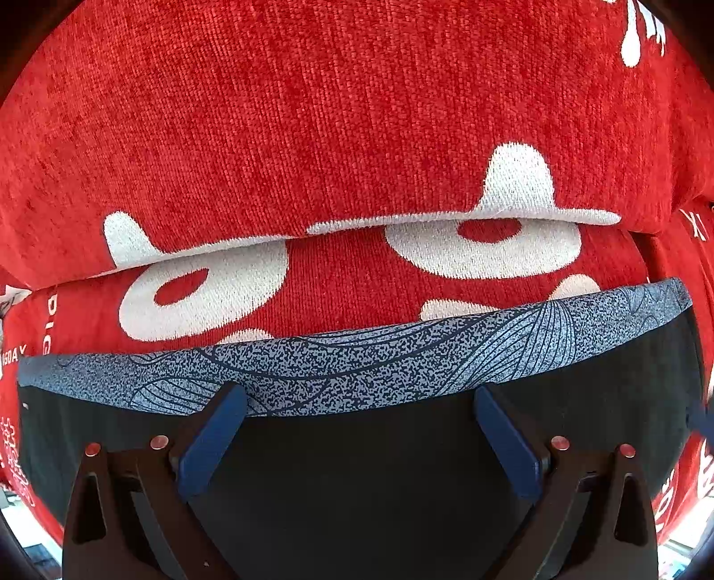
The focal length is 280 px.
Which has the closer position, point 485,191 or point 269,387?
point 485,191

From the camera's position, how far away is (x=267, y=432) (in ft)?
0.376

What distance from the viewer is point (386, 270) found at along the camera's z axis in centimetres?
12.6

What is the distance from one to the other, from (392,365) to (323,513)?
0.254 feet

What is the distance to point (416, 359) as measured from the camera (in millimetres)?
120

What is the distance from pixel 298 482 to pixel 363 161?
132 mm

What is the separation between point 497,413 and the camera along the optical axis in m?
0.088

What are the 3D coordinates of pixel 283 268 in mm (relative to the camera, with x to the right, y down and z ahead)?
(-37, -17, 130)

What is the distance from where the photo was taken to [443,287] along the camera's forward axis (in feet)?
0.404

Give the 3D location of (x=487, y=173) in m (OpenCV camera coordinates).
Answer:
(0.045, -0.046, 0.081)

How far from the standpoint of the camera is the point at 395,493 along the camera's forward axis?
9.9 cm

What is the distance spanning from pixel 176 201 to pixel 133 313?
0.341 ft

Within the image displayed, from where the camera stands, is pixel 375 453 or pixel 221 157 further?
pixel 375 453

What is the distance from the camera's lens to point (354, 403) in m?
0.118

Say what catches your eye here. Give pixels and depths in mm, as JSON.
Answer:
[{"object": "folded black pants", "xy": [357, 469], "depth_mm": 106}]

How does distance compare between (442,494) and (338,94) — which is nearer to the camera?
(338,94)

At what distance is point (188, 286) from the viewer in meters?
0.134

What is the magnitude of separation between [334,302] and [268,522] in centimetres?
11.4
